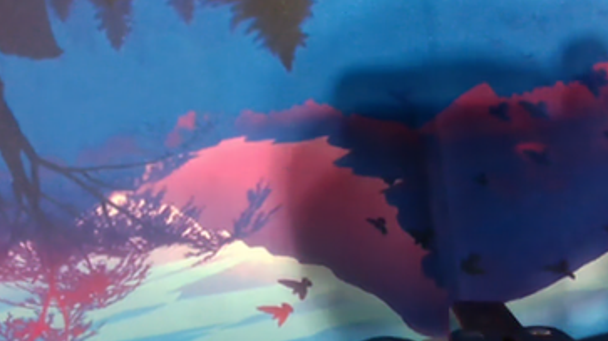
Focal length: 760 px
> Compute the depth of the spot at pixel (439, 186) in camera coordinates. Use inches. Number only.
16.7
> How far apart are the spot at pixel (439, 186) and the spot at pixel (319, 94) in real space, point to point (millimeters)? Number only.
86
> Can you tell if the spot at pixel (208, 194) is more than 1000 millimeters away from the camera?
No.
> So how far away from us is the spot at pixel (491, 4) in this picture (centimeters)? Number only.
39.6
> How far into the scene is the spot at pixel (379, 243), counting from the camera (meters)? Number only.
0.435
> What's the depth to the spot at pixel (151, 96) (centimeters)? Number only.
41.4
